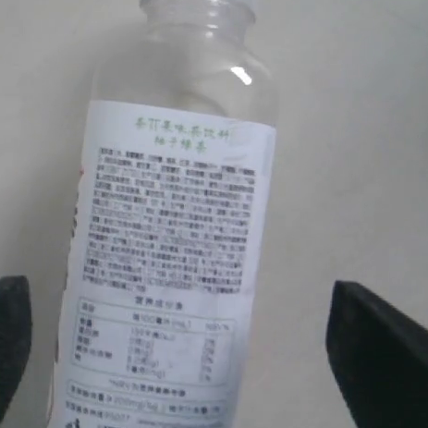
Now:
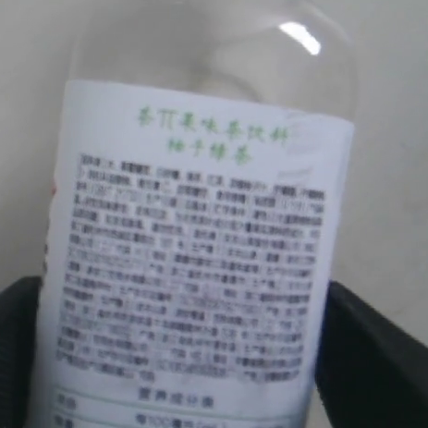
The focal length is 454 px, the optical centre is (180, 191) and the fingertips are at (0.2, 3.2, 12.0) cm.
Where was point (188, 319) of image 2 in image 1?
[167, 251]
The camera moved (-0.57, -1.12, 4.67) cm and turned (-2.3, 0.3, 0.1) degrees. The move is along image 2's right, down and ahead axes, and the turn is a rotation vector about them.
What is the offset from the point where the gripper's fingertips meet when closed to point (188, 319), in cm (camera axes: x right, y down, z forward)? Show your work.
In image 1: (167, 251)
Lens distortion: small
Corrected for the turn = (167, 251) rotated by (2.3, -0.3, -0.1) degrees = (165, 233)
Shift in y = 233 − 319 = -86 px
Pixels from centre = 233 − 191 = 42 px
Depth = (focal length × move down − pixels from centre × move ahead) / shift = (454 × (-1.12) − 42 × 4.67) / (-86) = (-508.48 − 196.14) / (-86) = -704.62 / (-86) = 8.2 cm
Right of the camera = (x − centre x) × depth / focal length = (188 − 180) × 8.2 / 454 = 0.1 cm
Down from the camera = (y − centre y) × depth / focal length = (319 − 191) × 8.2 / 454 = 2.3 cm
From the fingertips = (right, down, depth) − fingertips = (0.1, 2.3, 8.2) − (0.2, 3.2, 12.0) = (-0.1, -0.9, -3.8) cm
If I closed now, would that point be between the fingertips? no
